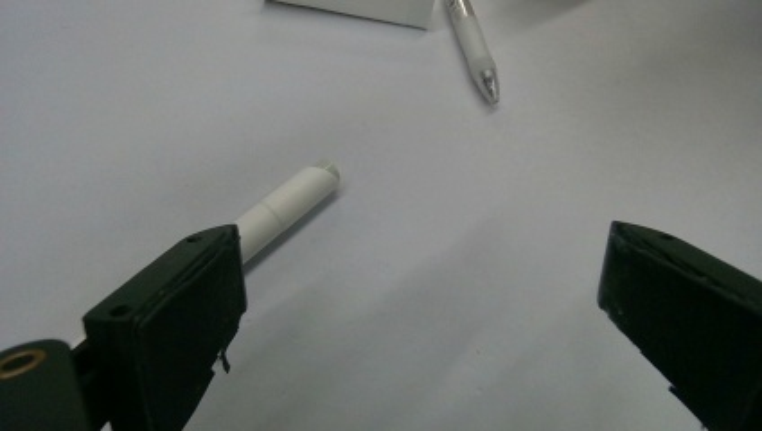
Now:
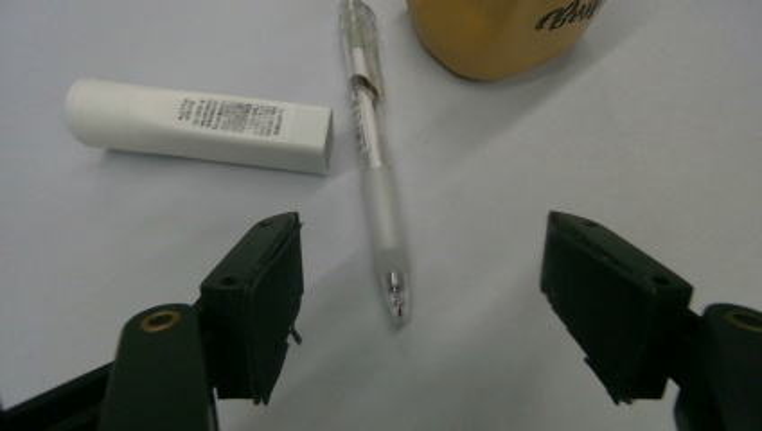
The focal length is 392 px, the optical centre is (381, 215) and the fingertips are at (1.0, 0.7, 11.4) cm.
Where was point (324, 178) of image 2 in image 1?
[424, 31]
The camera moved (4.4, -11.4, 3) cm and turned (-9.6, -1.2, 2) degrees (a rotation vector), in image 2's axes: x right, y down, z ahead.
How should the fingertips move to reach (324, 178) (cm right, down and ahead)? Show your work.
In image 1: (424, 31)
Lens distortion: small
With the camera's turn undone = (424, 31) rotated by (9.6, 1.2, -2) degrees = (429, -59)
Parallax in y = -59 - 178 = -237 px
Pixels from centre = -59 - 215 = -274 px
Depth = (focal length × move down - pixels from centre × move ahead) / parallax = (392 × (-11.4) - (-274) × 3) / (-237) = (-4468.8 - (-822)) / (-237) = -3646.8 / (-237) = 15.4 cm
Right of the camera = (x - centre x) × depth / focal length = (324 - 381) × 15.4 / 392 = -2.2 cm
Down from the camera = (y - centre y) × depth / focal length = (178 - 215) × 15.4 / 392 = -1.5 cm
Offset = (right, down, depth) - fingertips = (-2.2, -1.5, 15.4) - (1.0, 0.7, 11.4) = (-3.2, -2.2, 4.0) cm
If I closed now, would that point be between the fingertips? no
